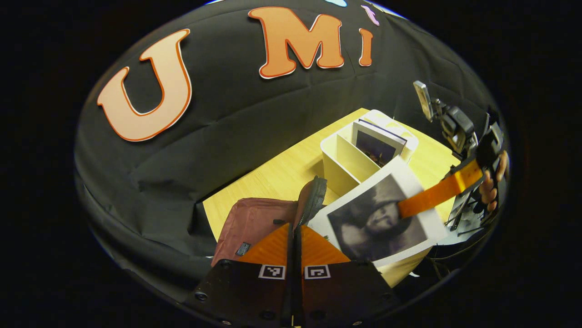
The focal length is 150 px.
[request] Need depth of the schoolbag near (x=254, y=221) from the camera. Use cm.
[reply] 36.2cm
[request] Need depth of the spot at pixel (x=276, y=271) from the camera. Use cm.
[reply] 6.1cm
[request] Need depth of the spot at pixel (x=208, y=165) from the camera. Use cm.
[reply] 44.4cm
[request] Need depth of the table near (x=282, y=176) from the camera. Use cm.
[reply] 58.3cm
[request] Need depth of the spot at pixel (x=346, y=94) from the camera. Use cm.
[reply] 59.9cm
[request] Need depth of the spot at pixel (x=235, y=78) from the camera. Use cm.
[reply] 27.4cm
